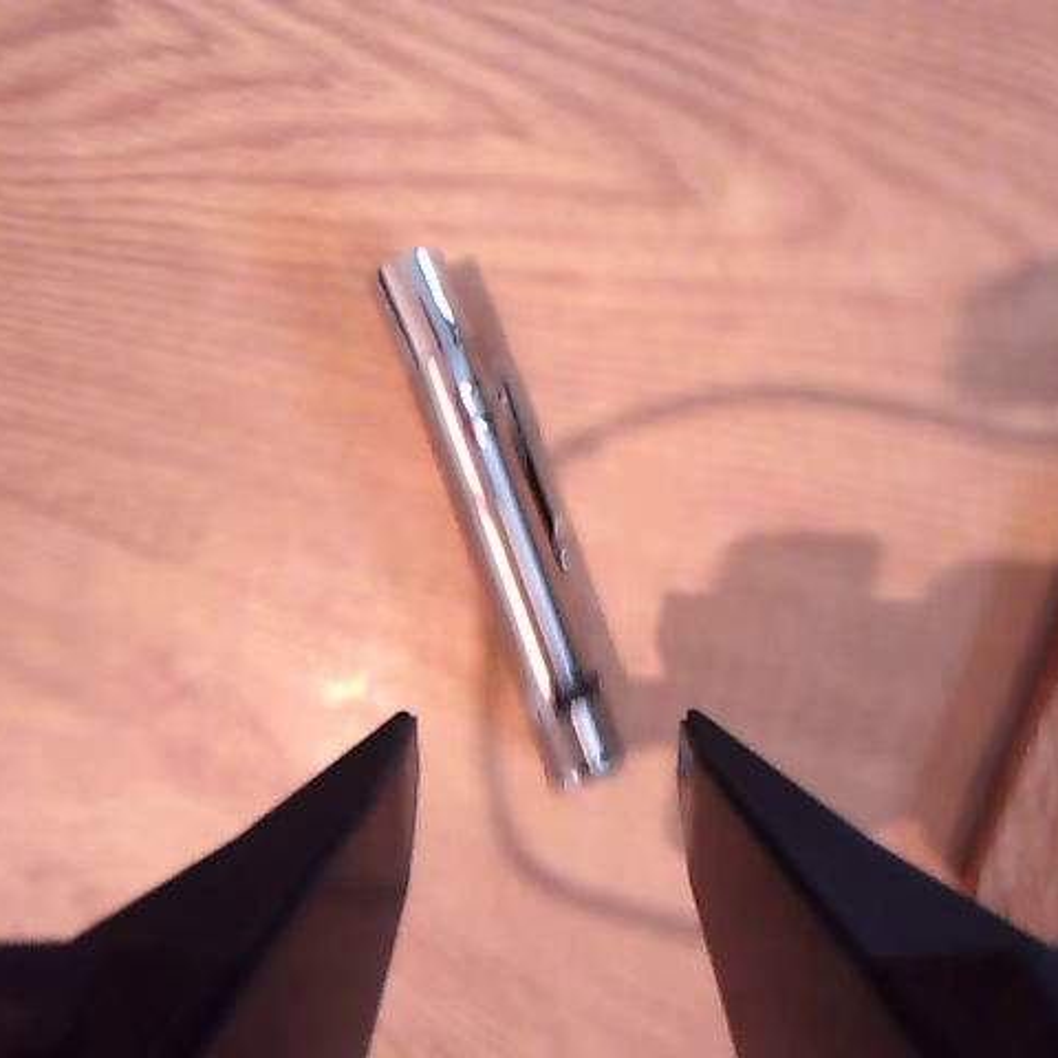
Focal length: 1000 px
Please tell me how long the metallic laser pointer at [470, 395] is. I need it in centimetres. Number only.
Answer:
11.3
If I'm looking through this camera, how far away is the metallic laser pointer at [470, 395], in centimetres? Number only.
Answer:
20.2
